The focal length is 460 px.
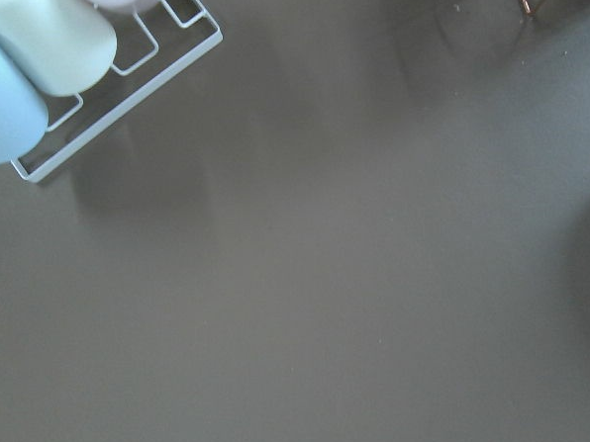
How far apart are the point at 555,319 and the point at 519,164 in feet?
0.450

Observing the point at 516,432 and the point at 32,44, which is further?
the point at 516,432

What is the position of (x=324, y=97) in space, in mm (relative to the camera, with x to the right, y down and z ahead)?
(27, -116, 431)

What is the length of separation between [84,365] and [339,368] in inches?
8.72

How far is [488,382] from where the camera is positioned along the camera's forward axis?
0.380 m

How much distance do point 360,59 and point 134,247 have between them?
27.3cm

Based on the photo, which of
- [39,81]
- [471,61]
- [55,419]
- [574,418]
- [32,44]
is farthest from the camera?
[471,61]

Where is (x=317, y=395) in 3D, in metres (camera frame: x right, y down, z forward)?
(0.019, 0.146, 0.387)

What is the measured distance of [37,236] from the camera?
426mm

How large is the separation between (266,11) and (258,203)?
7.51 inches

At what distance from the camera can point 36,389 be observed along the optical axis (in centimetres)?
40.3

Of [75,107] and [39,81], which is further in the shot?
[75,107]

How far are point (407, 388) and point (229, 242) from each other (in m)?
0.196

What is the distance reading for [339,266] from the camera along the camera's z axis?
15.90 inches

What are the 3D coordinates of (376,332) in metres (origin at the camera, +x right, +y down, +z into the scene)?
(0.070, 0.095, 0.392)

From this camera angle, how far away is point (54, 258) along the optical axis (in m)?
0.421

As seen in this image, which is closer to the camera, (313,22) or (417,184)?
(417,184)

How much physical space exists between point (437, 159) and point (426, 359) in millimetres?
175

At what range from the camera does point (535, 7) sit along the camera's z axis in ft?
1.416

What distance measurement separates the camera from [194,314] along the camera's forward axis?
40.5cm

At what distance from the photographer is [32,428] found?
39.7cm

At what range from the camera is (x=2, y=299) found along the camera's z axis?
418 mm

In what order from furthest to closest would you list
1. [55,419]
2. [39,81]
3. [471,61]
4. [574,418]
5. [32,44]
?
[471,61] → [55,419] → [574,418] → [39,81] → [32,44]
